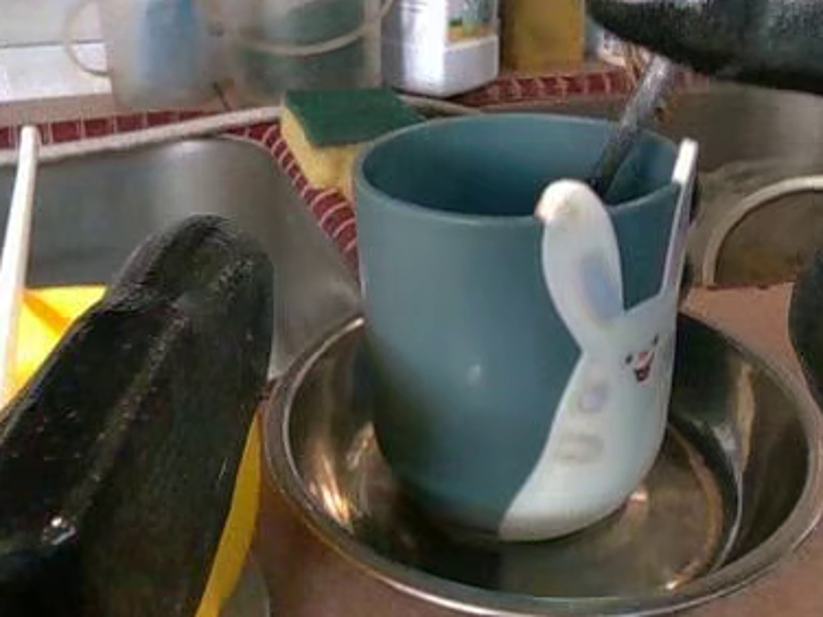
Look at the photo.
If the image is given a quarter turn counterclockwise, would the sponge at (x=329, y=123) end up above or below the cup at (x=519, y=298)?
Below
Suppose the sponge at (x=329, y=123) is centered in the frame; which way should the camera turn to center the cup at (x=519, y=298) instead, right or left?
Right
